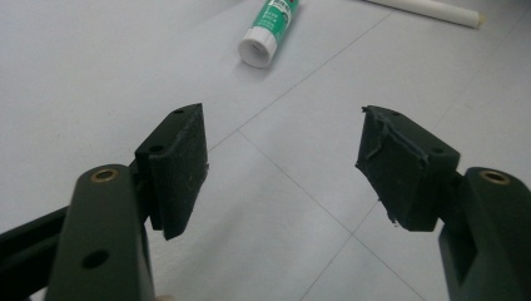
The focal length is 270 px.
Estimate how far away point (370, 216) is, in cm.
15.6
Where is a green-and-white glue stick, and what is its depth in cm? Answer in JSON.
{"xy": [261, 42], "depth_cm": 18.5}
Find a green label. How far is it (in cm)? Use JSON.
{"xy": [273, 19], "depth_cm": 19.7}
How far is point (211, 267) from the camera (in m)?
0.135
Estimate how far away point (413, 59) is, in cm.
22.7
